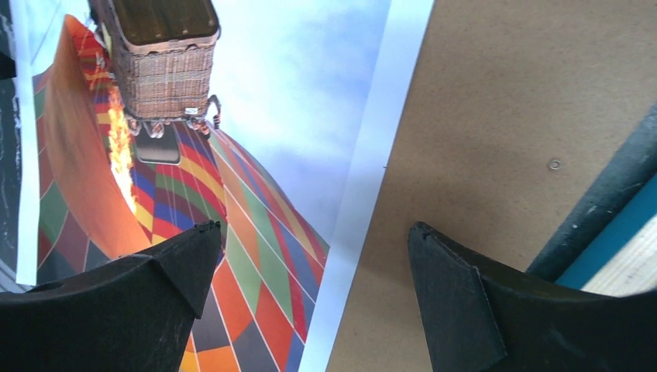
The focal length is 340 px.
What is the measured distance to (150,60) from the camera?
202 millimetres

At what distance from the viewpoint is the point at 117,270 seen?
0.286 ft

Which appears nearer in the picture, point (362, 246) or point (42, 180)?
point (362, 246)

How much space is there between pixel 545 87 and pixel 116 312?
0.492 feet

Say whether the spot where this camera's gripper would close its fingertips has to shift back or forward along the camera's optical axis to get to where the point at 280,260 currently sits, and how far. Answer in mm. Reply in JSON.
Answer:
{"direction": "forward", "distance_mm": 45}

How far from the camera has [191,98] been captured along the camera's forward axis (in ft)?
0.64

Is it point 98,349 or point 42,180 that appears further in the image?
point 42,180

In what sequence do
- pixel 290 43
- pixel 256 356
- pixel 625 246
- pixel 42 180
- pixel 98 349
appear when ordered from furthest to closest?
pixel 42 180, pixel 256 356, pixel 290 43, pixel 625 246, pixel 98 349

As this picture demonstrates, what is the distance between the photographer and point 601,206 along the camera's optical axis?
0.12 m

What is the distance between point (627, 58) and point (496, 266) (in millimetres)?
85

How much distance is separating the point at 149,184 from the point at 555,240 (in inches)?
9.28

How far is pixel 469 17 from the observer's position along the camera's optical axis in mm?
126

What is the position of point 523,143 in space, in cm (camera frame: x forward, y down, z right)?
(12.8, -1.8, 7.5)

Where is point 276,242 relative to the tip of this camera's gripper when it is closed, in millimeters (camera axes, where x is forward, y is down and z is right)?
(42, 13, -22)

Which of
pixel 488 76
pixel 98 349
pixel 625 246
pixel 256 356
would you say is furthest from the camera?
pixel 256 356

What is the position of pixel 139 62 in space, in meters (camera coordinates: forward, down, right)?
(0.206, -0.079, -0.117)

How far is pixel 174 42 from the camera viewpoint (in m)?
0.19

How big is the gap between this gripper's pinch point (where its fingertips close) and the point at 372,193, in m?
0.03

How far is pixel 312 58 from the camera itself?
0.16m

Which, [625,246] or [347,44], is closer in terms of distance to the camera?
[625,246]

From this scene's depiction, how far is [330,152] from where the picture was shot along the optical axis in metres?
0.16

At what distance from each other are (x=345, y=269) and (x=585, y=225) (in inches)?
4.14

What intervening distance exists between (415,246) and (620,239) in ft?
0.22

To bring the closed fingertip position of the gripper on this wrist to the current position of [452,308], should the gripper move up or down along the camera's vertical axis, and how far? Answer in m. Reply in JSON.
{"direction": "down", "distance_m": 0.018}

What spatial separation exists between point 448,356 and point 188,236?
95mm

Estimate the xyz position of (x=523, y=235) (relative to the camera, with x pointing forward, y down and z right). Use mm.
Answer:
(135, 19, 79)

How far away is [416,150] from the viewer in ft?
0.48
